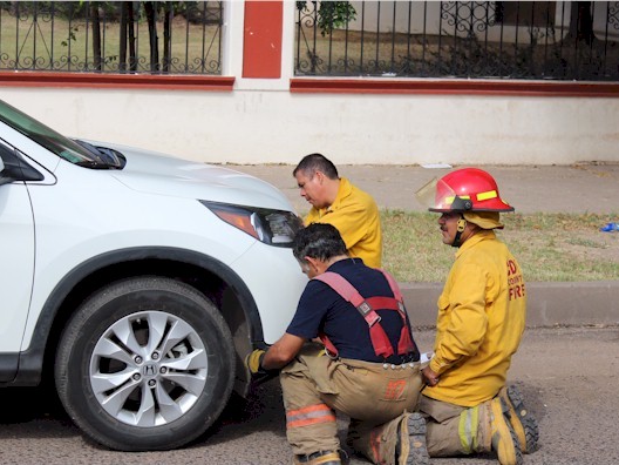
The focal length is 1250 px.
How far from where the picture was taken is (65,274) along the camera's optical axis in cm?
525

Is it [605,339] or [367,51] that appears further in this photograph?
[367,51]

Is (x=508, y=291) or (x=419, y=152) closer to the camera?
(x=508, y=291)

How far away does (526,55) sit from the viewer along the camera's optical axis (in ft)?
45.2

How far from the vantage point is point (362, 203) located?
6193mm

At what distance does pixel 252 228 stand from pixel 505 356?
1244 millimetres

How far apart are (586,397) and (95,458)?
2.65m

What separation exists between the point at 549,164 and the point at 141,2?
189 inches

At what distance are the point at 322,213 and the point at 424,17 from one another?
753 centimetres

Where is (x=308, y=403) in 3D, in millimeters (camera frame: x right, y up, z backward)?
(-2, -724, -5305)

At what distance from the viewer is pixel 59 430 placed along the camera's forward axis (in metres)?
5.80

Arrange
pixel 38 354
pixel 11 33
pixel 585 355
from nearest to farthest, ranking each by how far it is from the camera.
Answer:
pixel 38 354, pixel 585 355, pixel 11 33

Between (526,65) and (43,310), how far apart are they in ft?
31.1

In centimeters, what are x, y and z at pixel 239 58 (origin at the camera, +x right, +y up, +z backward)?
(-72, 181, -1297)

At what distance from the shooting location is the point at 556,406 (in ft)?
20.9

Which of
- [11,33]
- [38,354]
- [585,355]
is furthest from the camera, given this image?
[11,33]

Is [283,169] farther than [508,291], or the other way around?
[283,169]

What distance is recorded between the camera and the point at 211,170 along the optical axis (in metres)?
6.28

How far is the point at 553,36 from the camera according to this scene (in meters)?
13.8

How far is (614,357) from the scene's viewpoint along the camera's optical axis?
24.2 feet

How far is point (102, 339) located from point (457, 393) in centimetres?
155

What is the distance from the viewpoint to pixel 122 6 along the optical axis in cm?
1314

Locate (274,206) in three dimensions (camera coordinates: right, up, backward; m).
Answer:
(-0.16, 0.12, -5.84)
